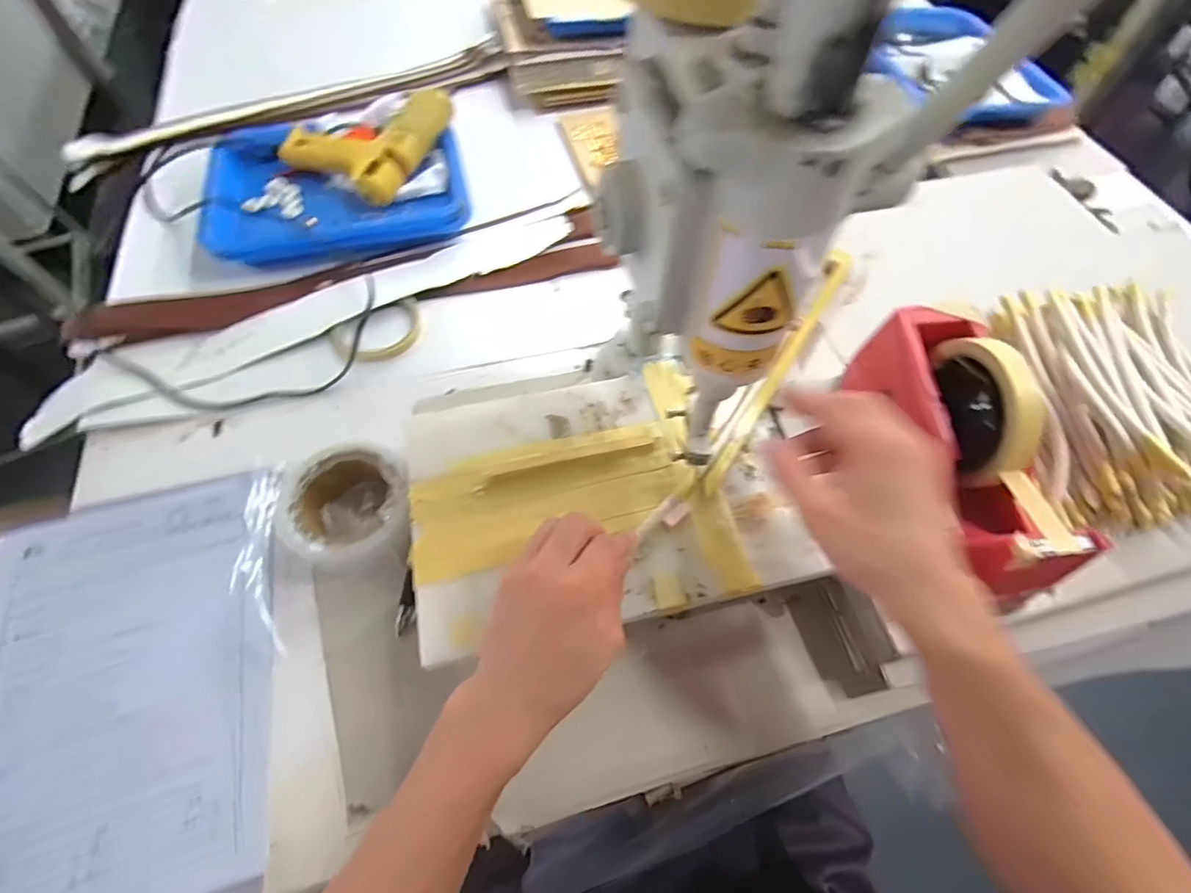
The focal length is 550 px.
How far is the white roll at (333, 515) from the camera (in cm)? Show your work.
Edges: (275, 509), (408, 508)
True size ≈ 10.8 cm
Apparent size = √((408 − 275)² + (509 − 508)²) = 133 px
Distance from the camera = focal length × true size ÷ apparent size = 550 × 10.8 ÷ 133 = 44.7 cm
